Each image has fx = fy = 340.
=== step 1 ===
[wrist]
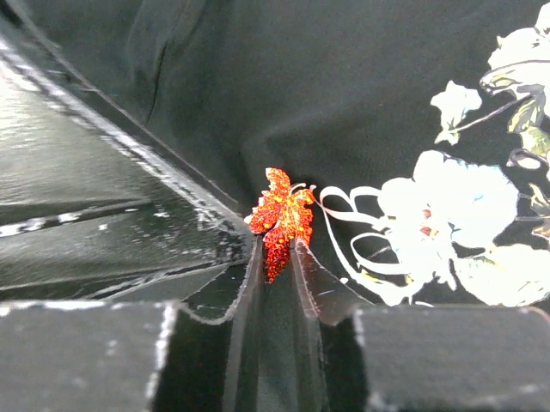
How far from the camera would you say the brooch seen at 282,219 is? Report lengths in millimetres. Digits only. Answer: 137
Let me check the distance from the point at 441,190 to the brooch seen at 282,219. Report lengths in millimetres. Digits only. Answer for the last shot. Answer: 76
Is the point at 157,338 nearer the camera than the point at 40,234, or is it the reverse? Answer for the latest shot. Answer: point at 157,338
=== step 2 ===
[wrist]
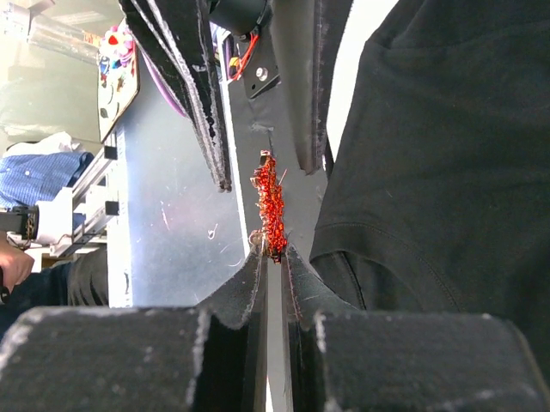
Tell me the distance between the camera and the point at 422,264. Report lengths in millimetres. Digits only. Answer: 234
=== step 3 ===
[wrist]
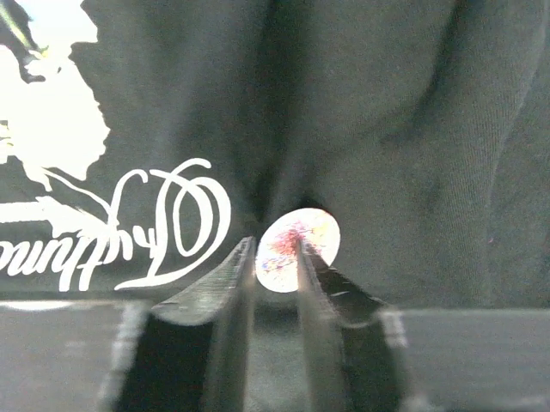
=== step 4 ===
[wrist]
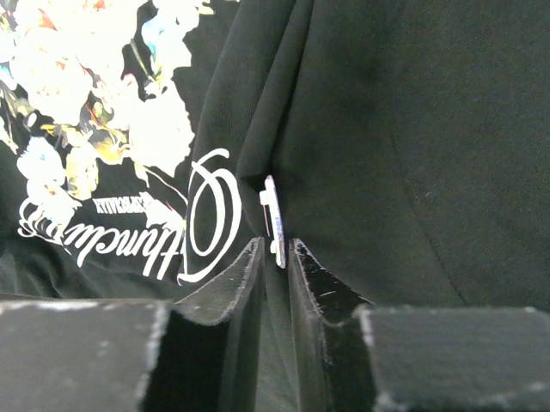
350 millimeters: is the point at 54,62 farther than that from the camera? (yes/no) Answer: No
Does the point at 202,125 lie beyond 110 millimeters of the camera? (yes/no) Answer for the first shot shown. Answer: Yes
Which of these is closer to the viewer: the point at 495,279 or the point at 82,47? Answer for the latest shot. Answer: point at 495,279
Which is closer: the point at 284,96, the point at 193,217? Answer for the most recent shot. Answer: point at 284,96
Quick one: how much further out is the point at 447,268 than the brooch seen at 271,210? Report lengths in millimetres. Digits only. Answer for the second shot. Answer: 89
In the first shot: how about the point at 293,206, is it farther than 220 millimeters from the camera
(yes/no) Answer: No
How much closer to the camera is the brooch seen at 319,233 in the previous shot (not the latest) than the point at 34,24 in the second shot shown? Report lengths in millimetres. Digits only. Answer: 573
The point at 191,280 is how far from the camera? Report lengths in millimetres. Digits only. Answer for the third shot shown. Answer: 169
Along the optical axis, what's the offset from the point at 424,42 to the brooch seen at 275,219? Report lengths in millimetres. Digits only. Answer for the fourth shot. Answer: 31
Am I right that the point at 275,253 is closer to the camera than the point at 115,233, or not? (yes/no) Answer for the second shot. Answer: Yes
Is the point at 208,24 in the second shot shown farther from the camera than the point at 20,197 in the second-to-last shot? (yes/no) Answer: No
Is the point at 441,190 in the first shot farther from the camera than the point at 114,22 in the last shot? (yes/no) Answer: No
